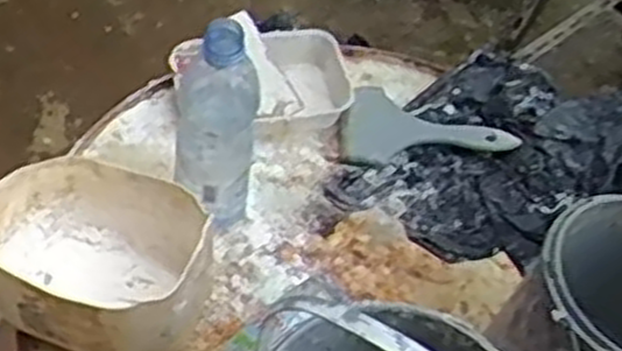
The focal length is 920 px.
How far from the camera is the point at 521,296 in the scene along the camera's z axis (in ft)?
2.476

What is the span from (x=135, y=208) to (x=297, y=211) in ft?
0.550

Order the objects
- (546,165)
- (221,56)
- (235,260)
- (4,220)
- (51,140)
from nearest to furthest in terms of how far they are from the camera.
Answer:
(221,56), (4,220), (235,260), (546,165), (51,140)

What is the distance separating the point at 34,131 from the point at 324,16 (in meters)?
0.891

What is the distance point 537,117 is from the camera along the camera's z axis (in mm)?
996

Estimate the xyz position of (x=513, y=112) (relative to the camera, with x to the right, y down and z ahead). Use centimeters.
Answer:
(21.2, -6.6, 100.6)

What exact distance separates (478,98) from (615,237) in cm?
28.0

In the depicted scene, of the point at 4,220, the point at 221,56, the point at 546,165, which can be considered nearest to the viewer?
the point at 221,56

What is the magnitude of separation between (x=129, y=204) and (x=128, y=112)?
18.1 cm

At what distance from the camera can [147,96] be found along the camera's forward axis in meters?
0.983

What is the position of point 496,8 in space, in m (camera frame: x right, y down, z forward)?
(0.518, -0.467, 2.665)

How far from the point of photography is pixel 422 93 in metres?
1.016

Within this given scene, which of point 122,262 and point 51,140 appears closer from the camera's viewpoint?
point 122,262

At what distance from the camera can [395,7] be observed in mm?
2658

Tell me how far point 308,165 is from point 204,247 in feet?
0.890

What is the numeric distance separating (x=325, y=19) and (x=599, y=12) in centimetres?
71.8

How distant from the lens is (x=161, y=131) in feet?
3.128

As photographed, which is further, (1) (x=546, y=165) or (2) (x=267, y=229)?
(1) (x=546, y=165)

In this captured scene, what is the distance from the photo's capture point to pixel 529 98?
100.2 cm

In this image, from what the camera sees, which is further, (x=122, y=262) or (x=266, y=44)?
(x=266, y=44)

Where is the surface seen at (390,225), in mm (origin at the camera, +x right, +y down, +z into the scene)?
(76, 48, 902)

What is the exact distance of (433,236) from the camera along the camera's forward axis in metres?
0.905

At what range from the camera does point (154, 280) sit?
32.78 inches
